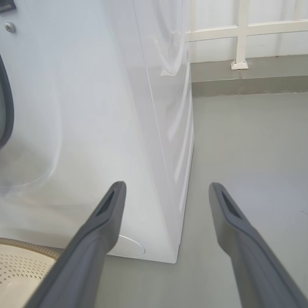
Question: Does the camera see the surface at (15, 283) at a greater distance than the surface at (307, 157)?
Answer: No.

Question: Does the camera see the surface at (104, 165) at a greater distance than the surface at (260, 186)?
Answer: No.

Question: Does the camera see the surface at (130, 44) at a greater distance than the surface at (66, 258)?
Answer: Yes.

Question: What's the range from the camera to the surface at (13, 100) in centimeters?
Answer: 22.2 centimetres.

